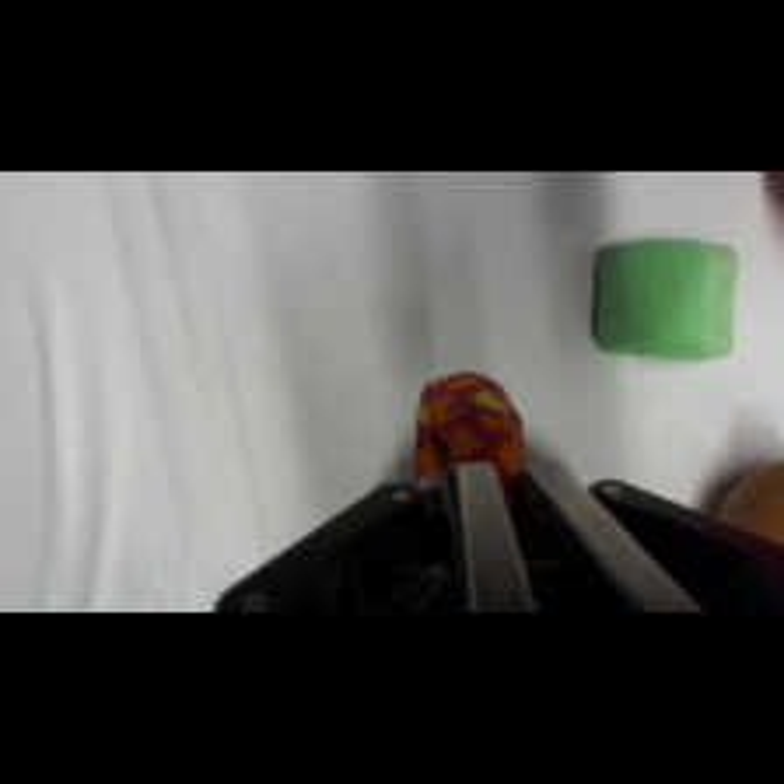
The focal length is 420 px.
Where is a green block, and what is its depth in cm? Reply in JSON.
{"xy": [663, 299], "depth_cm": 29.2}
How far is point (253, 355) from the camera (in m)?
0.333
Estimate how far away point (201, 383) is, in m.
0.336
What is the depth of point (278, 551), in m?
0.352
